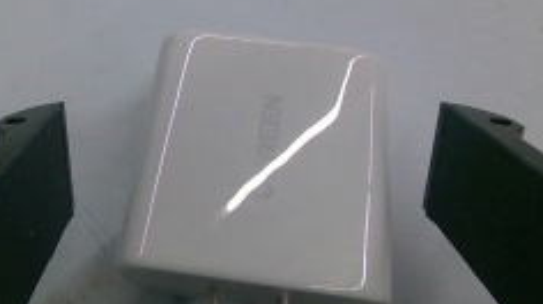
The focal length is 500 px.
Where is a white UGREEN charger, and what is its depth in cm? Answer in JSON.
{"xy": [256, 229], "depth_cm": 8.4}
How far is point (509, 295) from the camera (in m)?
0.07
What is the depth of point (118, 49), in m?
0.13
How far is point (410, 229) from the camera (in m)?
0.11
